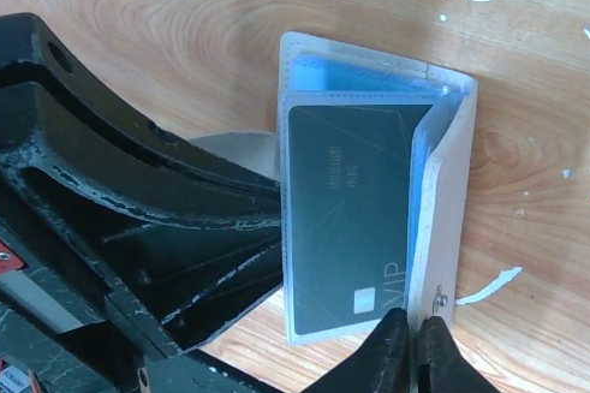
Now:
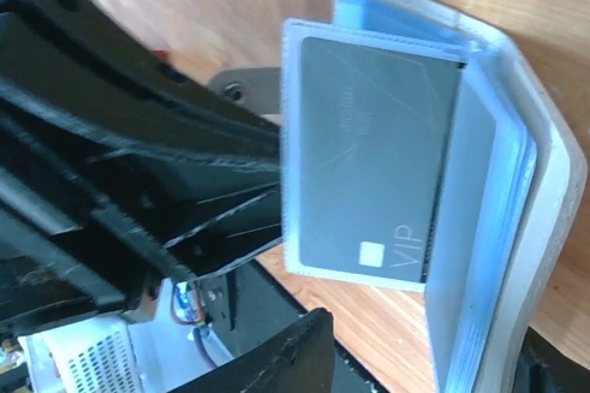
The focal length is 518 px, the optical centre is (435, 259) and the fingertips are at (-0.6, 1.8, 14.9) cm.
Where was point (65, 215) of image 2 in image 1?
[91, 308]
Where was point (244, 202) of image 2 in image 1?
[243, 262]
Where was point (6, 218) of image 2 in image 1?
[18, 325]
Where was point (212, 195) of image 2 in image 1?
[203, 259]
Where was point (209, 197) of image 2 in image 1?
[200, 262]
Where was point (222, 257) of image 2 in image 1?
[209, 324]
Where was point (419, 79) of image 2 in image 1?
[397, 126]
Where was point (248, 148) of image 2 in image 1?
[259, 206]
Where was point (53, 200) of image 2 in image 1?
[81, 292]
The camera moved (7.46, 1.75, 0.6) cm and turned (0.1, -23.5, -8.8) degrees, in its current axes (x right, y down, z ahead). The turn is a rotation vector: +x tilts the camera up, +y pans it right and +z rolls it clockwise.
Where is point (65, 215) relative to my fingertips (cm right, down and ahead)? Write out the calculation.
In image 1: (91, 308)
Lens distortion: small
Without the rotation = (91, 308) rotated by (-0.1, 23.5, 8.8) degrees = (339, 271)
Parallax in x = 339 − 65 = 274 px
Pixels from centre = 339 − 435 = -96 px
Depth = (focal length × move right − pixels from centre × move ahead) / parallax = (518 × 7.46 − (-96) × 0.6) / 274 = (3864.28 − (-57.6)) / 274 = 3921.88 / 274 = 14.3 cm
Right of the camera ≈ -10.4 cm
Down from the camera ≈ -1.2 cm
Offset = (right, down, depth) − fingertips = (-10.4, -1.2, 14.3) − (-0.6, 1.8, 14.9) = (-9.8, -3.0, -0.6) cm
Is that point where the fingertips would close? no
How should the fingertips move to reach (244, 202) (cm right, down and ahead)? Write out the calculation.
In image 1: (243, 262)
Lens distortion: small
Without the rotation = (243, 262) rotated by (-0.1, 23.5, 8.8) degrees = (464, 251)
Parallax in x = 464 − 244 = 220 px
Pixels from centre = 464 − 435 = 29 px
Depth = (focal length × move right − pixels from centre × move ahead) / parallax = (518 × 7.46 − 29 × 0.6) / 220 = (3864.28 − 17.4) / 220 = 3846.88 / 220 = 17.5 cm
Right of the camera = (x − centre x) × depth / focal length = (244 − 435) × 17.5 / 518 = -6.5 cm
Down from the camera = (y − centre y) × depth / focal length = (202 − 259) × 17.5 / 518 = -1.9 cm
Offset = (right, down, depth) − fingertips = (-6.5, -1.9, 17.5) − (-0.6, 1.8, 14.9) = (-5.9, -3.7, 2.6) cm
Is that point where the fingertips would close? no
